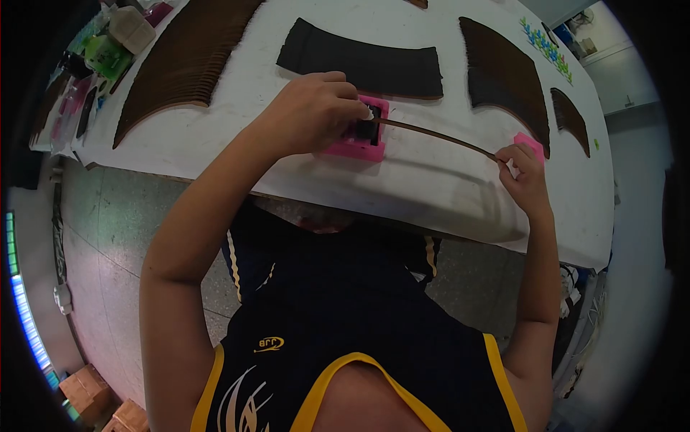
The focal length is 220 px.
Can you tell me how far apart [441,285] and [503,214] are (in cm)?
86.0

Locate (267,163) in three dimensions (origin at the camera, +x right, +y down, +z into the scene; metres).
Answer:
(-0.088, -0.064, 0.238)

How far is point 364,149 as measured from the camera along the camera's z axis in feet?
1.000

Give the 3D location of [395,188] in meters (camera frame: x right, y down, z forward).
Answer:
(0.081, -0.047, 0.340)

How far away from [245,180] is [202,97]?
0.223 m

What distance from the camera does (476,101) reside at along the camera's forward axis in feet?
1.130

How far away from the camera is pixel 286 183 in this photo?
0.369 metres

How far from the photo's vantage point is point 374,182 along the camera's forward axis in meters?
0.336

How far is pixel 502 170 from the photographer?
30.4 cm

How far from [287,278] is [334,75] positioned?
408mm

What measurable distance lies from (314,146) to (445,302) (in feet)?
3.900

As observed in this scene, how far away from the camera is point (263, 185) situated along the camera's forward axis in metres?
0.386

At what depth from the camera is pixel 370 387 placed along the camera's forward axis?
0.165 metres

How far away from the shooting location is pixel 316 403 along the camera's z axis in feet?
0.440

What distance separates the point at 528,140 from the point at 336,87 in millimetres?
453

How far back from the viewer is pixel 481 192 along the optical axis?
0.358 meters

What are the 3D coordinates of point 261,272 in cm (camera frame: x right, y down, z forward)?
(-18.9, 12.4, 47.0)

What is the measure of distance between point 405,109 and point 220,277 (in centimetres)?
114.6
